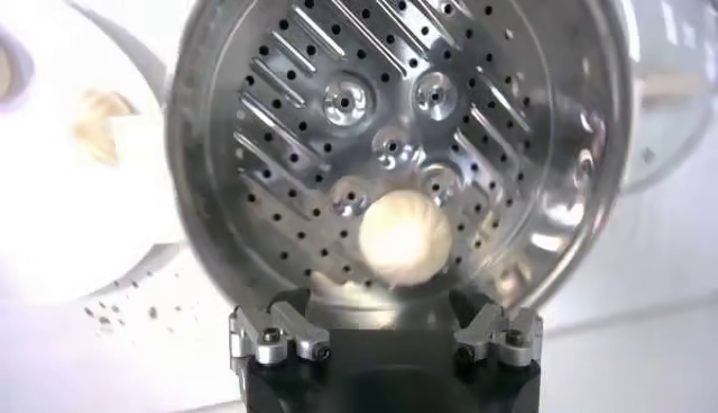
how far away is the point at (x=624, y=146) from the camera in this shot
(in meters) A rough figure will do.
Looks like 0.26 m.
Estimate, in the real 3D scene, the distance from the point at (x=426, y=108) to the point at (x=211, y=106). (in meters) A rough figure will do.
Roughly 0.16 m in a straight line.
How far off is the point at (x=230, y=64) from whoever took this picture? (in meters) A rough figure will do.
Around 0.25 m.
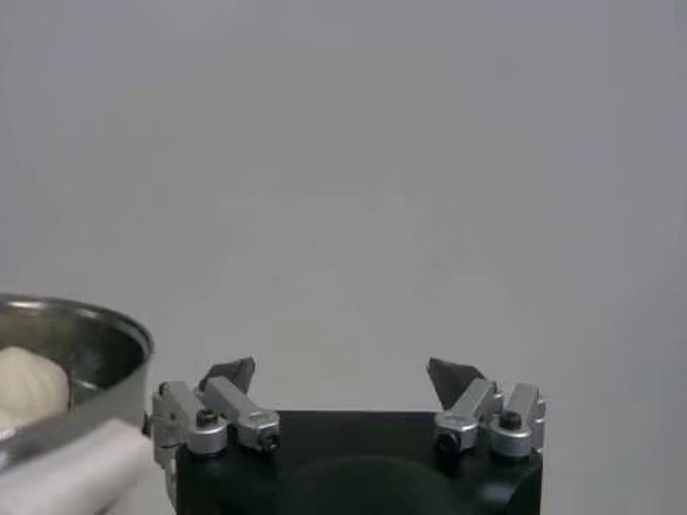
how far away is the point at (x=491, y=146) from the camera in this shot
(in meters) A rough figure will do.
Looks like 0.47 m.
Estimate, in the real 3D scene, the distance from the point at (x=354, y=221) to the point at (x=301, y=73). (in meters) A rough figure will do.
Roughly 0.19 m in a straight line.
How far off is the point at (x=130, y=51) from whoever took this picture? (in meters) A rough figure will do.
Around 0.61 m.
